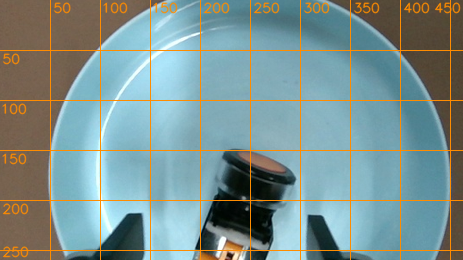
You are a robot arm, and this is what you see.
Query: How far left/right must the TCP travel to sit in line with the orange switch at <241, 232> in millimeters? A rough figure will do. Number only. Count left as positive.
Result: -9
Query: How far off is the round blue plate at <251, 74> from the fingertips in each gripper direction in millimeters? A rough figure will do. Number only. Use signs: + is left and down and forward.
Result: -13, -80, 2
